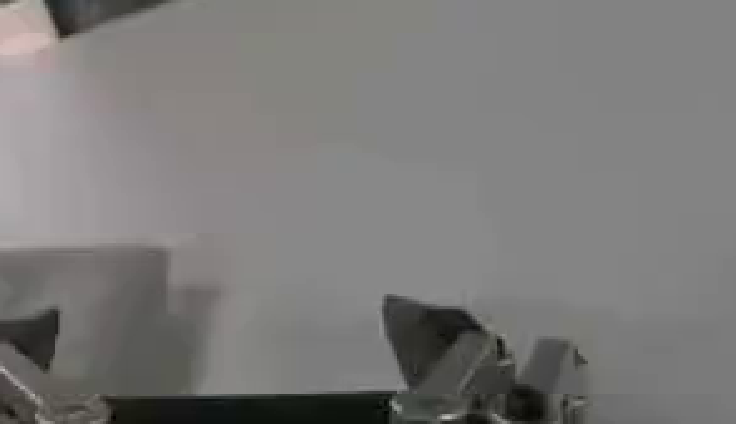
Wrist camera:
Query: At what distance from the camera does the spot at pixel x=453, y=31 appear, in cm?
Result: 44.0 centimeters
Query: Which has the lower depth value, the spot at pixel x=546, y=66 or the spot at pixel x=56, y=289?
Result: the spot at pixel x=56, y=289
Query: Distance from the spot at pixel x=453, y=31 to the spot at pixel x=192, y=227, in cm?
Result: 17.8 centimeters
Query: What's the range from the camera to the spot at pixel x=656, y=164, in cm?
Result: 31.5 centimeters
